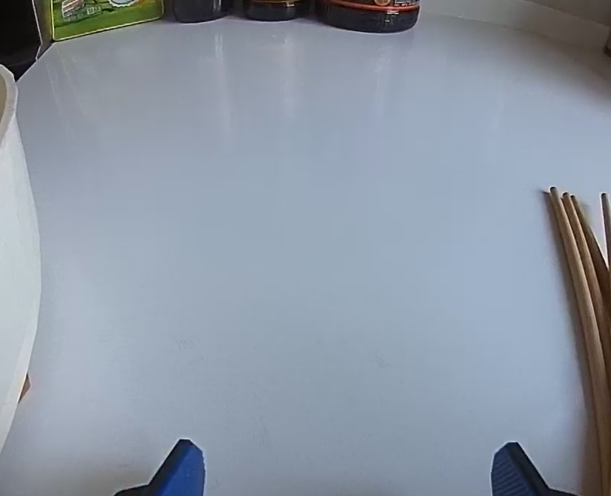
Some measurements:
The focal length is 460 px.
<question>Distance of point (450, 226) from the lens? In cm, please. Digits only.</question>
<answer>21.0</answer>
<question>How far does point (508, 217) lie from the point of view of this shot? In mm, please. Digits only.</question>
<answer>218</answer>
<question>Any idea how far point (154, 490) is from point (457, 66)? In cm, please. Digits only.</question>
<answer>37.2</answer>
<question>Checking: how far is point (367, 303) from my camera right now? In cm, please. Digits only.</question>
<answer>17.7</answer>
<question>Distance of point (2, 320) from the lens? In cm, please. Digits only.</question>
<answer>11.8</answer>
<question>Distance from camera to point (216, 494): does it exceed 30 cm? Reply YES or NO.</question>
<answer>NO</answer>
